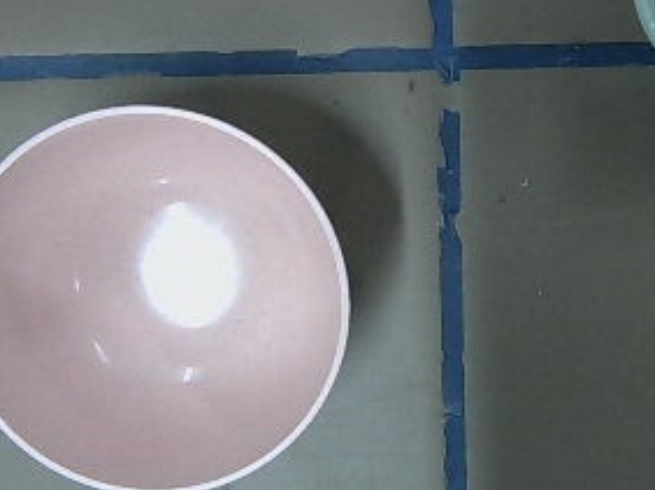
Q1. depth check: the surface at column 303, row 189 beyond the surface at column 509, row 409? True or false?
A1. False

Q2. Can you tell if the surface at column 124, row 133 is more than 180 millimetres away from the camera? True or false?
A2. True

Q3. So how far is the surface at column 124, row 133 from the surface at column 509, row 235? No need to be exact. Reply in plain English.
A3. Around 167 millimetres, point to point.

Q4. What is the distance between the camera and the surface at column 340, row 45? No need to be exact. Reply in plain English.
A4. That's 460 millimetres.

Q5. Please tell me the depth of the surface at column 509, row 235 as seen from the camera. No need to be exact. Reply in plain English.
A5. Somewhere near 465 millimetres.

